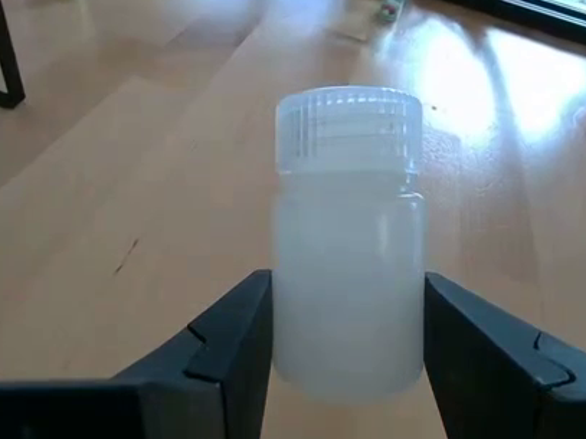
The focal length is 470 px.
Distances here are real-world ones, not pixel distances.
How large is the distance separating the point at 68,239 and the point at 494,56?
440 millimetres

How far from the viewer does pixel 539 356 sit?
64 millimetres

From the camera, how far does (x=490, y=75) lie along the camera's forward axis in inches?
17.28

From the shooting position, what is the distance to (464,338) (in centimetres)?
8.0

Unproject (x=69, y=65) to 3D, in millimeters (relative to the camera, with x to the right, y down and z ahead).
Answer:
(-150, -104, 316)

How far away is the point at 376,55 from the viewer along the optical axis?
419 millimetres

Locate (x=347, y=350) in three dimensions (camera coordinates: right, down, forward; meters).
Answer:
(0.010, 0.025, 0.088)

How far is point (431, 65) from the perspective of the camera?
428mm

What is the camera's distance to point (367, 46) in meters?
0.428

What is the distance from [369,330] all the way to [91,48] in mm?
327

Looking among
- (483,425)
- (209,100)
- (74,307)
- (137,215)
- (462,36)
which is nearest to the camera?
(483,425)

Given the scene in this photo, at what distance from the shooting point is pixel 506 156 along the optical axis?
34.3 centimetres

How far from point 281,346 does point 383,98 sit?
53 millimetres

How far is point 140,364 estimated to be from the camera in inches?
2.68

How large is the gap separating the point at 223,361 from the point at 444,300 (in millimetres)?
45

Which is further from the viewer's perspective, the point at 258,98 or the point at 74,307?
the point at 258,98

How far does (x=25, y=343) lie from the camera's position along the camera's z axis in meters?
0.183

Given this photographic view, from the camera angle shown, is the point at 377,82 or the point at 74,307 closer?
the point at 74,307

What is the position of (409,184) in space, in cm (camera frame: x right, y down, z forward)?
(2.3, -0.7, 9.2)

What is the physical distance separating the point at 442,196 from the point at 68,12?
1.034ft

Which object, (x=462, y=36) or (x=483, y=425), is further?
(x=462, y=36)

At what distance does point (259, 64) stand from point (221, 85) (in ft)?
0.160

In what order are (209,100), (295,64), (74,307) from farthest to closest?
(295,64) > (209,100) > (74,307)
